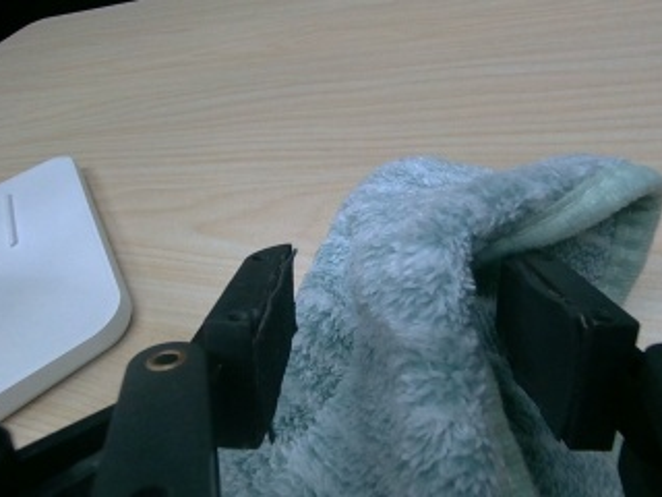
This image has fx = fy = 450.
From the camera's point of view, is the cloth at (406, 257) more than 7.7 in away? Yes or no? no
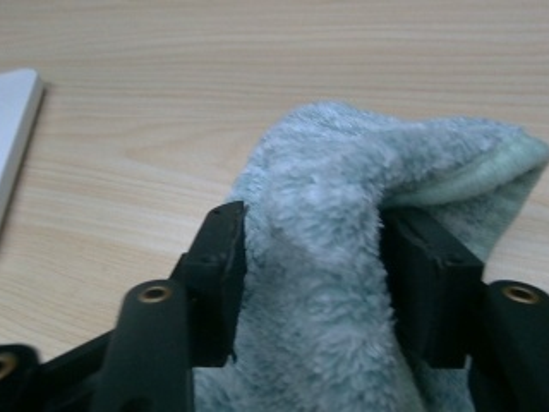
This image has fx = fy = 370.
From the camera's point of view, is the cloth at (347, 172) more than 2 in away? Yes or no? yes
